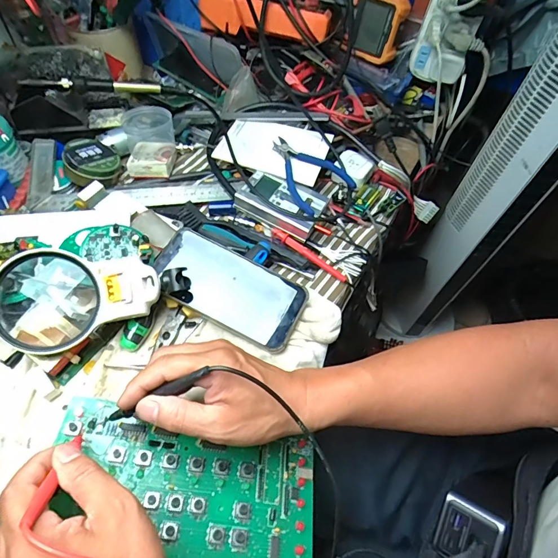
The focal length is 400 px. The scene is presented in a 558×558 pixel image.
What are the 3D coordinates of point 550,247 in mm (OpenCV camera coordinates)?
(858, -99, 1269)

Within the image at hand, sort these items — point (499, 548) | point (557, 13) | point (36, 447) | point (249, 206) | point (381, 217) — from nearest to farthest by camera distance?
point (499, 548) → point (36, 447) → point (249, 206) → point (381, 217) → point (557, 13)

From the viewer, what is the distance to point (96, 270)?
384mm

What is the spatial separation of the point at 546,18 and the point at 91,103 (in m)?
0.72

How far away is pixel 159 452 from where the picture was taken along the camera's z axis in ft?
1.10

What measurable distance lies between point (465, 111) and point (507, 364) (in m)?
0.50

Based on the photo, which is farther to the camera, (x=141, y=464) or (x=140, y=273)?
(x=140, y=273)

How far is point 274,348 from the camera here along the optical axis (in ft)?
1.34

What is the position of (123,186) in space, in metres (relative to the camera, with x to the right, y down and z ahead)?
(-0.203, -0.120, 0.522)

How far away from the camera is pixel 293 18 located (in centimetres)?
52.0

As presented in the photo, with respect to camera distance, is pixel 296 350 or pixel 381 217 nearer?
pixel 296 350

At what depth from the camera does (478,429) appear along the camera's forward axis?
34.9 cm

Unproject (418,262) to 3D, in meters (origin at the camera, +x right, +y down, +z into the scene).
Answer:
(0.305, -0.035, 0.876)

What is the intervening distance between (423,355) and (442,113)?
1.566 ft

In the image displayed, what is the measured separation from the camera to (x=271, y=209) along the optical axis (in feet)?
1.60

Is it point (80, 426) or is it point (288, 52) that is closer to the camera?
point (80, 426)

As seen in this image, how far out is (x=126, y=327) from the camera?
1.349ft

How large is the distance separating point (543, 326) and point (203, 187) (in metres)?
0.41

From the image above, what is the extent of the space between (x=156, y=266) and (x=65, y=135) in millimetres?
292

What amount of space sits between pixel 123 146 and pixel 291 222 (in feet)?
0.85

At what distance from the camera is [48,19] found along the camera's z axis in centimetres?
57.3

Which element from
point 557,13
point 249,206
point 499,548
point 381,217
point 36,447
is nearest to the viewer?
point 499,548

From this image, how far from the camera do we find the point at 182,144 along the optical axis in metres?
0.57
